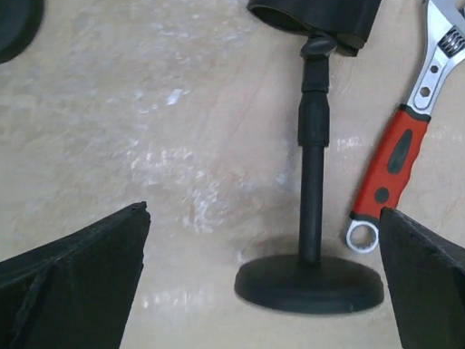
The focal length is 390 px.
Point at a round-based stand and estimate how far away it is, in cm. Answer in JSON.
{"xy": [336, 286], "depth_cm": 25.9}
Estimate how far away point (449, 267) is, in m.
0.088
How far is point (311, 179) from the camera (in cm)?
29.2
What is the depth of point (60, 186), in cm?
33.0
